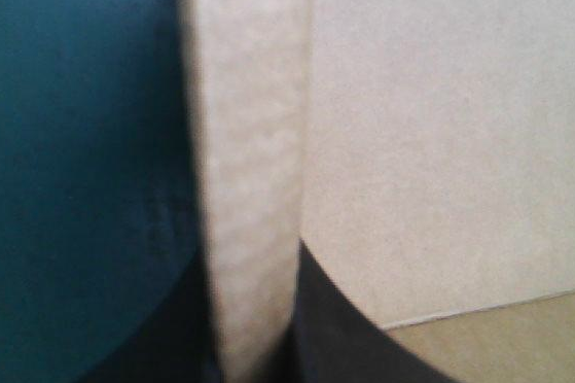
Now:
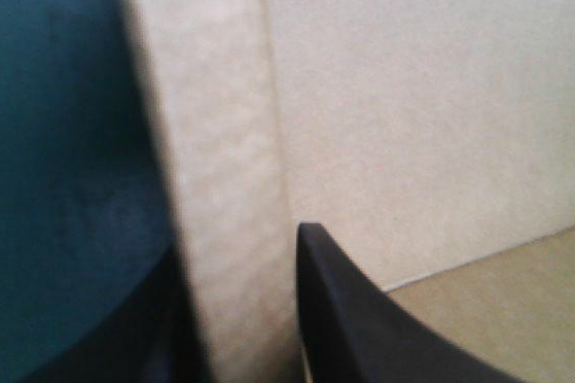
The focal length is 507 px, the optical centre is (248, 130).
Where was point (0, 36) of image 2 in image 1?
[114, 52]
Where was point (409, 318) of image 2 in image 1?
on the gripper
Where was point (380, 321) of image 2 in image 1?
on the gripper
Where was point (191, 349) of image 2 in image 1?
on the gripper
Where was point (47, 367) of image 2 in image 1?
on the gripper
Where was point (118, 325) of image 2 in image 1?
on the gripper
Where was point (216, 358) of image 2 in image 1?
moved
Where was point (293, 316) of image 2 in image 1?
moved
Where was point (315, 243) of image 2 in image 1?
on the gripper
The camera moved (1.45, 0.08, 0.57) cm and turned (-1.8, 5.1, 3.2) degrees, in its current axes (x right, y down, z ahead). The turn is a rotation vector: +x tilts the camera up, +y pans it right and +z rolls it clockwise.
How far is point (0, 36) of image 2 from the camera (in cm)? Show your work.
In image 1: (114, 52)
Lens distortion: small
Without the rotation = (114, 52) rotated by (1.8, -5.1, -3.2) degrees = (59, 42)
Disparity in x = 59 - 0 = 59 px
Pixels from centre = 59 - 248 = -189 px
Depth = (focal length * move right - pixels from centre * move ahead) / disparity = (507 * 1.45 - (-189) * 0.57) / 59 = (735.15 - (-107.73)) / 59 = 842.88 / 59 = 14.3 cm
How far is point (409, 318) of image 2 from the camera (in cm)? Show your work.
In image 1: it moves with the camera, so can't triangulate
Depth by eye ≈ 7.8 cm
